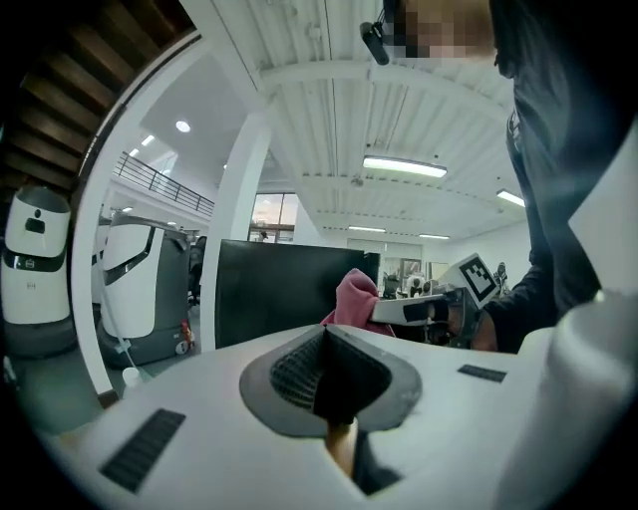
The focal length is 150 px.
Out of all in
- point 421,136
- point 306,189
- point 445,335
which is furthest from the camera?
point 306,189

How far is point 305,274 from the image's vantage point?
1.069ft

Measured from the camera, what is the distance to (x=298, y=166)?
8.086 ft

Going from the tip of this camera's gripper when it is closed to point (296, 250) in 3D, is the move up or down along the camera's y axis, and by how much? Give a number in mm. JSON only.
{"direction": "up", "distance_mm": 55}

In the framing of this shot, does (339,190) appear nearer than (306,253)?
No

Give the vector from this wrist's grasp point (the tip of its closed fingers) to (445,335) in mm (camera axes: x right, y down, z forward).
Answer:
(149, 54, 35)

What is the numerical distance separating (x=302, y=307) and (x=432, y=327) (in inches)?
9.71

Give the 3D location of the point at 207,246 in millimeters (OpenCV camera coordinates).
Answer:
(-931, -37, 1058)

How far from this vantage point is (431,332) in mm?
151

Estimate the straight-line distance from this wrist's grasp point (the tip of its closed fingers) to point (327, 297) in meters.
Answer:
0.21

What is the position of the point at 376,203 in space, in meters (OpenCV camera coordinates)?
(1.433, -1.253, 3.745)

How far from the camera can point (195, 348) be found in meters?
1.05

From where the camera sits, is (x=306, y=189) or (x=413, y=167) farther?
(x=306, y=189)

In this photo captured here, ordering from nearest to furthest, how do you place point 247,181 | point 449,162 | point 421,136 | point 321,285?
point 321,285 → point 247,181 → point 421,136 → point 449,162

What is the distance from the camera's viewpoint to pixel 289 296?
0.32 m

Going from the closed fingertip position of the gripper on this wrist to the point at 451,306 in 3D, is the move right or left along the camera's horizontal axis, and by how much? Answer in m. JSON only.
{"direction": "right", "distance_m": 0.148}

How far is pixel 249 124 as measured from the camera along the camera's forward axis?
1180 mm

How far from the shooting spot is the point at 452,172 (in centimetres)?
196.8

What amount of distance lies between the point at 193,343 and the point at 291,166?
261.3 cm

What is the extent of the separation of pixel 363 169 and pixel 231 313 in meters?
2.88

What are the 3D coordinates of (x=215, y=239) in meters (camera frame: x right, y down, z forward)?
(-0.843, -0.092, 1.051)

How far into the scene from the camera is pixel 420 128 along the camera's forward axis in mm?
1381

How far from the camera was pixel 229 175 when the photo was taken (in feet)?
3.65

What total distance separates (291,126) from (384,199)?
2682 millimetres

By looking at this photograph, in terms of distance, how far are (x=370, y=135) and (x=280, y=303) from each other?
2302 mm

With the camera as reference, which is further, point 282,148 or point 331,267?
point 282,148

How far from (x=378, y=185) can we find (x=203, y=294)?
311.1cm
